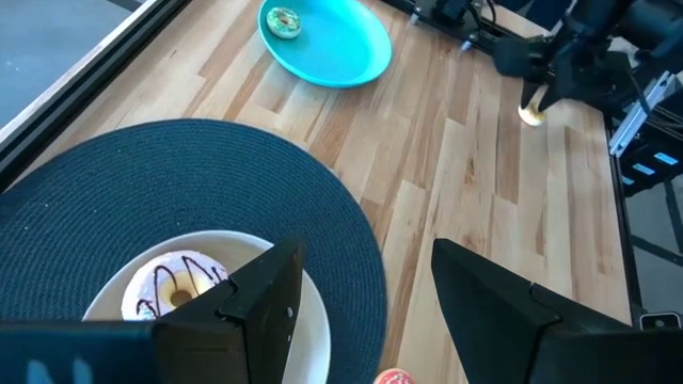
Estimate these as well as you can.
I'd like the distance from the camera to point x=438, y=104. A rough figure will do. About 55cm
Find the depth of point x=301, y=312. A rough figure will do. About 33cm
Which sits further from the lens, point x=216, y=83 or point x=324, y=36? Point x=324, y=36
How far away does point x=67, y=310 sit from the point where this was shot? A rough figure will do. About 29cm
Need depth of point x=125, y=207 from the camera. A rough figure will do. About 34cm
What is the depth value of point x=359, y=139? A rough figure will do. About 47cm
